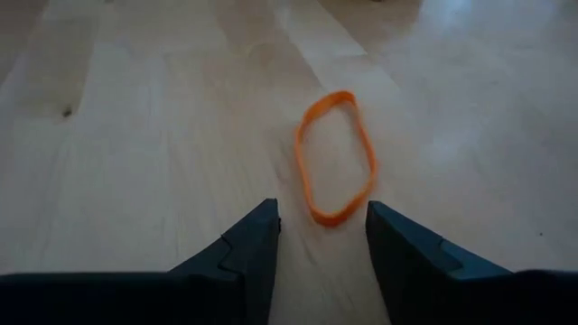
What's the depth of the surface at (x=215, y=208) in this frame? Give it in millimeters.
113 millimeters
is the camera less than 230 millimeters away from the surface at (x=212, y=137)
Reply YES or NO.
YES
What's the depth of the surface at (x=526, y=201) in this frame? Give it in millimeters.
118 millimeters
